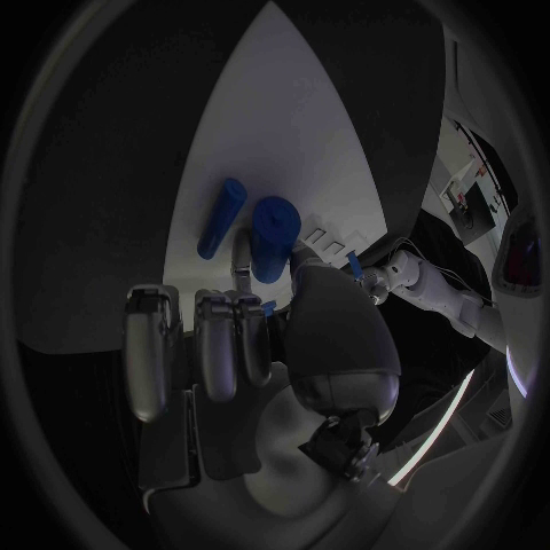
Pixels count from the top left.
How big is the thinner blue cylinder along its longest side? Roughly is fine. Say it as you would aloud. two inches
Am I right that the thinner blue cylinder is wider than 1 inch? nope
In three-dimensional space, how far apart are the board and the thinner blue cylinder? Roughly is fine. Say it as you would aloud. two inches
depth from camera for the thinner blue cylinder
Roughly is fine. Say it as you would aloud. three inches
